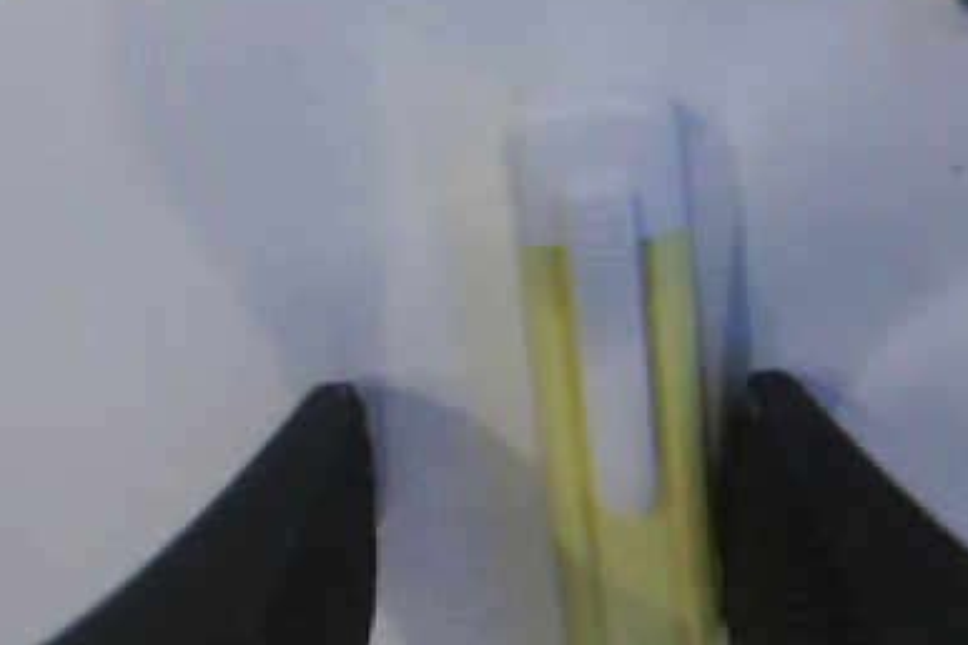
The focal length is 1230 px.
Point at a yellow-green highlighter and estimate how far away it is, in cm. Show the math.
Location: (600, 166)
Edge pixels: (544, 465), (704, 450)
Span in the image = √((704 - 544)² + (465 - 450)²) = 161 px
True span ≈ 1.5 cm
Depth = focal length · true span / span in the image = 1230 · 1.5 / 161 = 11.5 cm
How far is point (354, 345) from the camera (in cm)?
12.1
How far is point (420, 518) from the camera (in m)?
0.124
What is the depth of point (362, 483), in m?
0.109
